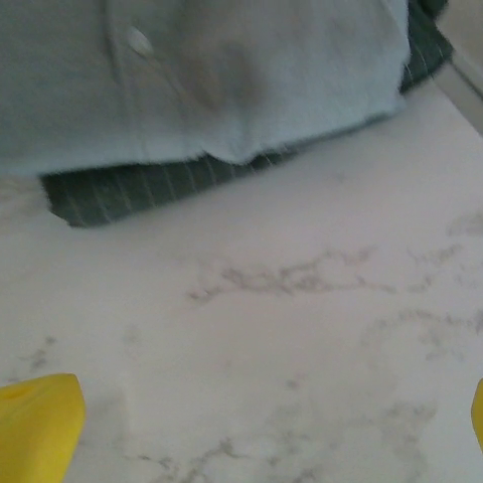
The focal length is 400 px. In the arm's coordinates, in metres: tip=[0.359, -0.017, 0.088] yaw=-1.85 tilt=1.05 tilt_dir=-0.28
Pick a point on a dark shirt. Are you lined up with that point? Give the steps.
Dark shirt: at (144, 186)
Going straight down, the gripper lands at: (278, 447)
Offset right in the picture ≈ -0.069 m
Offset up in the picture ≈ 0.115 m
Picture right, in the arm's axes = (cos(yaw), sin(yaw)) = (cos(-1.85), sin(-1.85)) = (-0.276, -0.961)
Picture up, in the arm's axes = (-sin(yaw), cos(yaw)) = (0.961, -0.276)
Move = offset right × picture right + offset up × picture up = -0.069 × (-0.276, -0.961) + 0.115 × (0.961, -0.276) = (0.130, 0.035) m
New position = tip + move = (0.359, -0.017) + (0.130, 0.035) = (0.489, 0.018) m
Distance to move = √(0.130² + 0.035²) = 0.135 m
Lined up (within 0.02 m)? 0.135 ≥ 0.02, so no
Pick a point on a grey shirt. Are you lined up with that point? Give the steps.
Grey shirt: at (205, 70)
Going straight down, the gripper lands at: (278, 447)
Offset right in the picture ≈ -0.035 m
Offset up in the picture ≈ 0.147 m
Picture right, in the arm's axes = (cos(yaw), sin(yaw)) = (cos(-1.85), sin(-1.85)) = (-0.276, -0.961)
Picture up, in the arm's axes = (-sin(yaw), cos(yaw)) = (0.961, -0.276)
Move = offset right × picture right + offset up × picture up = -0.035 × (-0.276, -0.961) + 0.147 × (0.961, -0.276) = (0.151, -0.007) m
New position = tip + move = (0.359, -0.017) + (0.151, -0.007) = (0.510, -0.024) m
Distance to move = √(0.151² + (-0.007)²) = 0.151 m
Lined up (within 0.02 m)? 0.151 ≥ 0.02, so no
